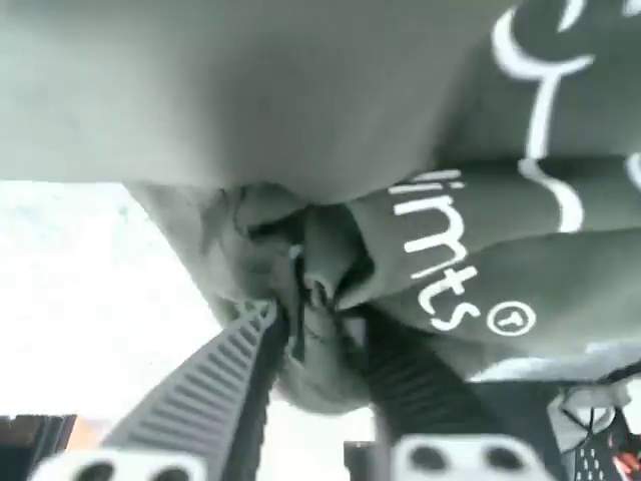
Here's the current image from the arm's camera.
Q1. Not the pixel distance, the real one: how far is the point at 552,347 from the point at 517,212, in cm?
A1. Roughly 5.0 cm.

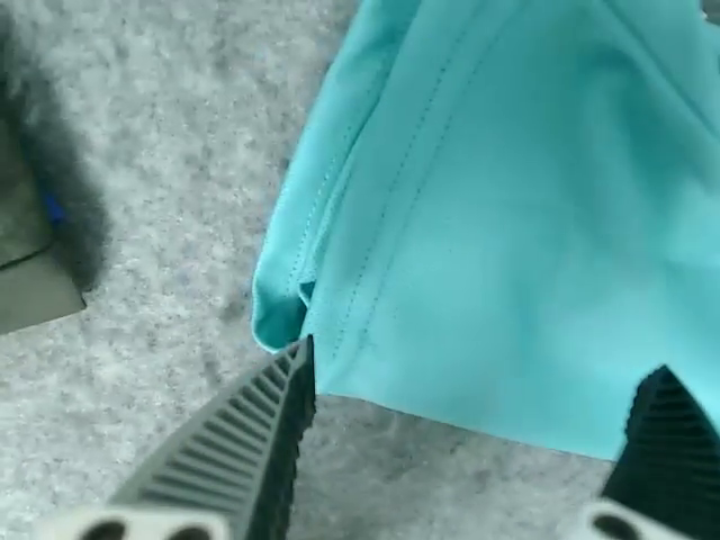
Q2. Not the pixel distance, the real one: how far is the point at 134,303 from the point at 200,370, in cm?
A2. Roughly 3.3 cm.

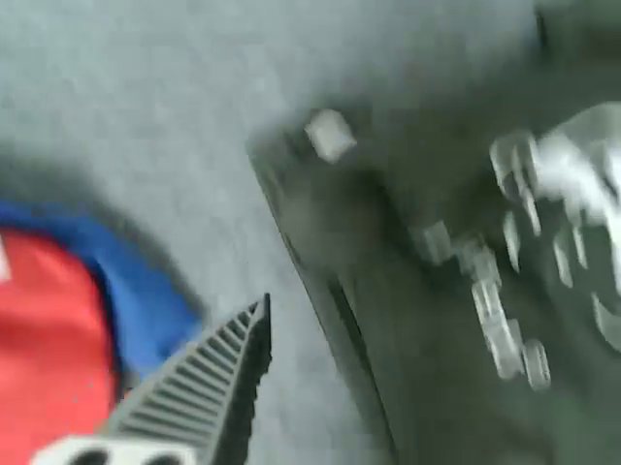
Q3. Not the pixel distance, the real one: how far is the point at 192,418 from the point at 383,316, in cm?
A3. Roughly 16.4 cm.

